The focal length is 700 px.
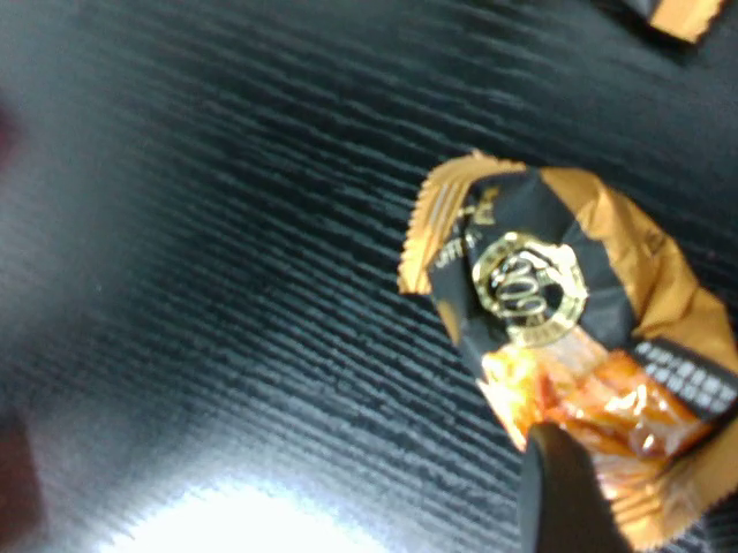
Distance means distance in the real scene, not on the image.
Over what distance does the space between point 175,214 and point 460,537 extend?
0.325 feet

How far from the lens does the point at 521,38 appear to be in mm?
145

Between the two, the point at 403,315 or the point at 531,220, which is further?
the point at 403,315

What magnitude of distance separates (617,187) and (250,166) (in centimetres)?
8.1

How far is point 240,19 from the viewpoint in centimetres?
16.2

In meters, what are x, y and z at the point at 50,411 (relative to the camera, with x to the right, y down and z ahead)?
(-0.082, 0.031, 0.183)

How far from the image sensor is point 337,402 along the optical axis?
15.9 centimetres

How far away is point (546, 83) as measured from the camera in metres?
0.144

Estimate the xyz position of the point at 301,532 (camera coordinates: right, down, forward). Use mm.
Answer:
(-15, 56, 163)

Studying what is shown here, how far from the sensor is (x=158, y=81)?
169 mm

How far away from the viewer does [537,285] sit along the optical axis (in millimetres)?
128

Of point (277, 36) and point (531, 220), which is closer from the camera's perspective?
point (531, 220)

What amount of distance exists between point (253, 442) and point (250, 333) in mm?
26

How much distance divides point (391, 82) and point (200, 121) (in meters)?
0.047

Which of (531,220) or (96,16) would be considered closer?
(531,220)

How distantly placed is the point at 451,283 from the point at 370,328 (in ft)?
0.093

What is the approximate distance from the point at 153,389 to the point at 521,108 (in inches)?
4.28

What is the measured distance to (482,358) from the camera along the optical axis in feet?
0.429

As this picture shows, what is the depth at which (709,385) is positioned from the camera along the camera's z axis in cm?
11.6

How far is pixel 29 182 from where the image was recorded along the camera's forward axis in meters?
0.180

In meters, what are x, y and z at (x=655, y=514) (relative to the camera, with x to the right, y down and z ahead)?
(0.050, 0.039, 0.123)
